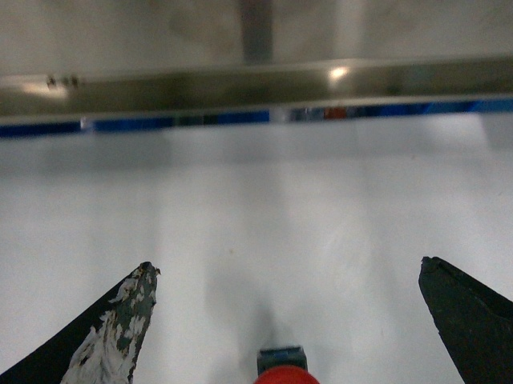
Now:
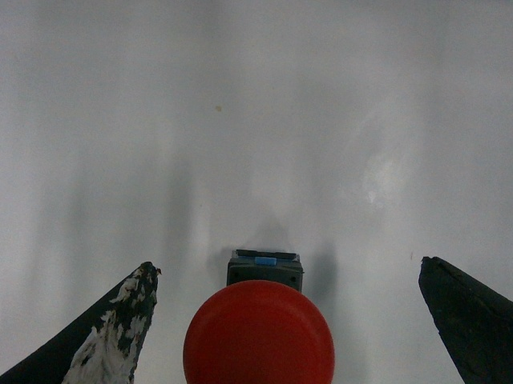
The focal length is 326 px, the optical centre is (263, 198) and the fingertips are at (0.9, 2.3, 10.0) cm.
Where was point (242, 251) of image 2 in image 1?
[263, 351]
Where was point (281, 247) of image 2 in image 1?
[289, 343]
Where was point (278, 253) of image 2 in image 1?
[288, 348]
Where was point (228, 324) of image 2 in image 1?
out of view
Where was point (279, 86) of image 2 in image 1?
[270, 230]
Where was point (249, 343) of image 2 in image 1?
out of view
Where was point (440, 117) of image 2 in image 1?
[378, 230]
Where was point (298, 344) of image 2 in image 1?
out of view
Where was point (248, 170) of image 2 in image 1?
[258, 290]
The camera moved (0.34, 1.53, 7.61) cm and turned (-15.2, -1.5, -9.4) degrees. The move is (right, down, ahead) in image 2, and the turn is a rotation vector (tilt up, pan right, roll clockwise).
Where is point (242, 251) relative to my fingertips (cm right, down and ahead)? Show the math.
Same point in image 1: (263, 351)
Lens distortion: small, but the point shifts too little to triangulate reliably
Estimated depth ~ 14.4 cm
Right of the camera = (x - centre x) * depth / focal length = (242 - 263) * 14.4 / 326 = -0.9 cm
Down from the camera = (y - centre y) * depth / focal length = (251 - 198) * 14.4 / 326 = 2.3 cm
From the fingertips = (right, down, depth) - fingertips = (-0.9, 2.3, 14.4) - (0.9, 2.3, 10.0) = (-1.8, 0.0, 4.4) cm
Between the fingers? no
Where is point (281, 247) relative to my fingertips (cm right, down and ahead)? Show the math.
Same point in image 1: (289, 343)
Lens distortion: small
Without the rotation = (289, 343) rotated by (15.2, 1.5, 9.4) degrees = (280, 252)
Disparity in y = 252 - 247 = 5 px, too small to triangulate
Estimated depth ~ 15.1 cm
Right of the camera = (x - centre x) * depth / focal length = (281 - 263) * 15.1 / 326 = 0.8 cm
Down from the camera = (y - centre y) * depth / focal length = (247 - 198) * 15.1 / 326 = 2.3 cm
From the fingertips = (right, down, depth) - fingertips = (0.8, 2.3, 15.1) - (0.9, 2.3, 10.0) = (-0.1, 0.0, 5.1) cm
Between the fingers? no
